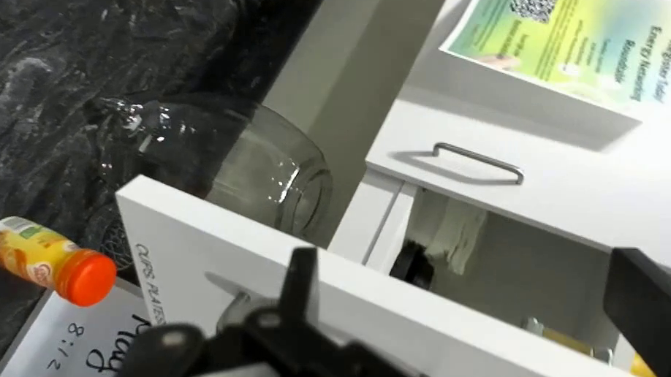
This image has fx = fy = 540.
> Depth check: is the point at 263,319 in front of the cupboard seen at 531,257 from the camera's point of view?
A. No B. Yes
B.
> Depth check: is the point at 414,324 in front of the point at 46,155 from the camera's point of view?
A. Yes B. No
A.
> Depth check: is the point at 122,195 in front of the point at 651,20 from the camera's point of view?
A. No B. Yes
B.
